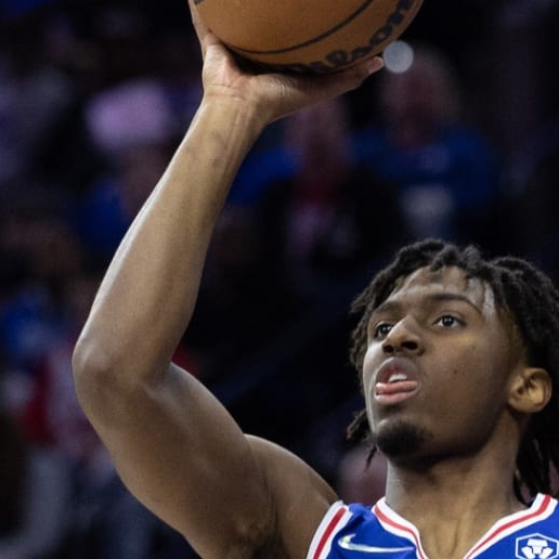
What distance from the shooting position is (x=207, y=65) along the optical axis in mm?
8243

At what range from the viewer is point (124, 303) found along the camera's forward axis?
768 centimetres

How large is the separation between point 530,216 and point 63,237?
2752 millimetres

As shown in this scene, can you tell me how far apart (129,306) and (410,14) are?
104cm

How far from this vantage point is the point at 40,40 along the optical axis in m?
25.0

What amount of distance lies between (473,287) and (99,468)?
478 inches

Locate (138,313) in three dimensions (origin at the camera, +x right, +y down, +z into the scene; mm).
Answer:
(-217, 52, 7662)

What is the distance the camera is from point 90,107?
2444cm

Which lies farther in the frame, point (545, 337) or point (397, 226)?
point (397, 226)

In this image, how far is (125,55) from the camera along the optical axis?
2438 cm

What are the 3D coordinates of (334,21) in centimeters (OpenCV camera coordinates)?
(9, -42, 819)

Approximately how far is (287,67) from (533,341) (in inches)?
25.0

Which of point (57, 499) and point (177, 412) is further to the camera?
point (57, 499)

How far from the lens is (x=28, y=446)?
1999cm

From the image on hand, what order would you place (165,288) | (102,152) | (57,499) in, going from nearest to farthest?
(165,288)
(57,499)
(102,152)

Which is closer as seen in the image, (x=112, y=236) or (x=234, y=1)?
(x=234, y=1)

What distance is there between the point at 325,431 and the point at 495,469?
38.3 ft

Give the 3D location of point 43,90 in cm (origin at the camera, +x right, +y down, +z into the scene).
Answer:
(-118, -94, 2499)

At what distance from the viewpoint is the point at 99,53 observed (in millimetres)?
24854

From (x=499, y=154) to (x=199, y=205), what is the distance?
16589 millimetres

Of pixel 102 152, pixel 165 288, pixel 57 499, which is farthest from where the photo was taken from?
pixel 102 152

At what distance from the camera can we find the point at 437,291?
830cm

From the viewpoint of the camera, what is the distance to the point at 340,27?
26.9 feet
